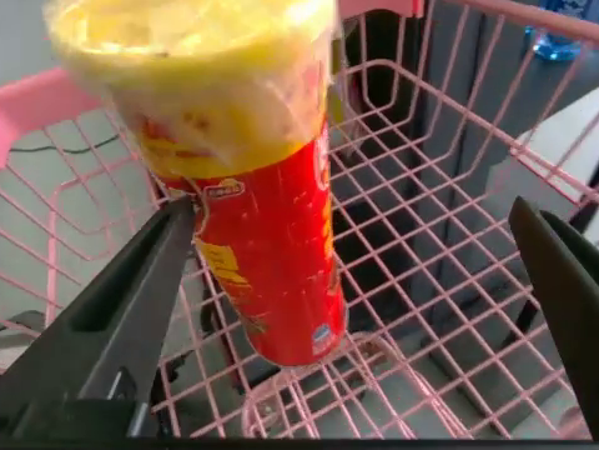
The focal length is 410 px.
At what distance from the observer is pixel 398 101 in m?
0.42

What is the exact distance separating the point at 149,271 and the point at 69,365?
0.03 m

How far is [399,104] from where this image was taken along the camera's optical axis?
0.42 metres

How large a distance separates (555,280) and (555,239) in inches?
0.40

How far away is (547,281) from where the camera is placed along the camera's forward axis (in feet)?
0.33

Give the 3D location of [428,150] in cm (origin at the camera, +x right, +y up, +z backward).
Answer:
(15.2, 8.7, -47.0)

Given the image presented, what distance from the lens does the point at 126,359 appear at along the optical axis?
0.275 feet

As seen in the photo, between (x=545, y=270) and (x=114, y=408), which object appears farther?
(x=545, y=270)

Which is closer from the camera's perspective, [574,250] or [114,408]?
[114,408]

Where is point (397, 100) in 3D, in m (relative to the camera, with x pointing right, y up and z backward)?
(0.102, 0.128, -0.414)

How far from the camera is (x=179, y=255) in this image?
0.380 ft

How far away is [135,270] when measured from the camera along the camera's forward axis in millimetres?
100

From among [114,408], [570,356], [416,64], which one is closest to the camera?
[114,408]

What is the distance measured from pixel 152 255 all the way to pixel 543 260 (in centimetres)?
9.9

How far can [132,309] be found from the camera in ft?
0.29

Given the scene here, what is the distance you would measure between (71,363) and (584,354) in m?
0.10

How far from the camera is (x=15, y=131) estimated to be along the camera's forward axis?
0.27m
